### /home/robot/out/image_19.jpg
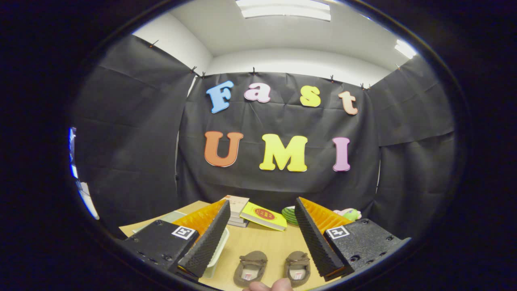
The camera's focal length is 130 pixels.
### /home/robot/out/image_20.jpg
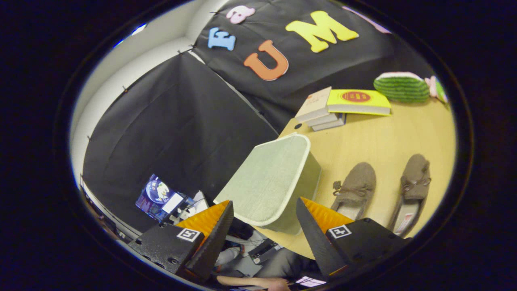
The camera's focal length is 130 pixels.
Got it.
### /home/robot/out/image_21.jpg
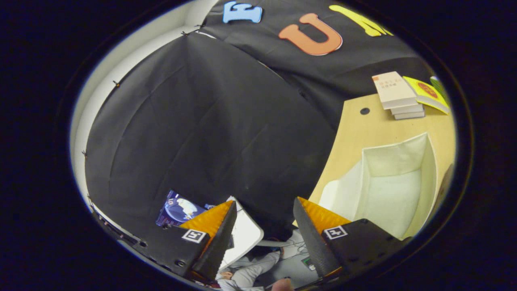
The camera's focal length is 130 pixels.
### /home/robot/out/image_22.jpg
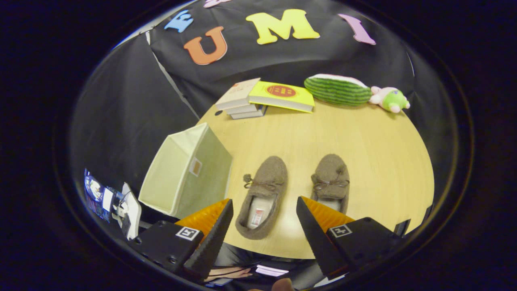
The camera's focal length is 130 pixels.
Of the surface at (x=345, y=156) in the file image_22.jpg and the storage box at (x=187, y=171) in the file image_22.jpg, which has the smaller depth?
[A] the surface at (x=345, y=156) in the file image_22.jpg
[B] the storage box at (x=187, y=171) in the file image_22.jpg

B

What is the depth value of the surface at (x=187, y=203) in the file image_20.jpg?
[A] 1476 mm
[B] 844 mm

B

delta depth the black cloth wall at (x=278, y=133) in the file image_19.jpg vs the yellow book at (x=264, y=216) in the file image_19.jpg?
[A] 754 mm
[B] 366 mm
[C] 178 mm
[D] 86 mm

B

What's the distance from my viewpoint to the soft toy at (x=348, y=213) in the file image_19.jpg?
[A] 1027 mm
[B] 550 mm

B

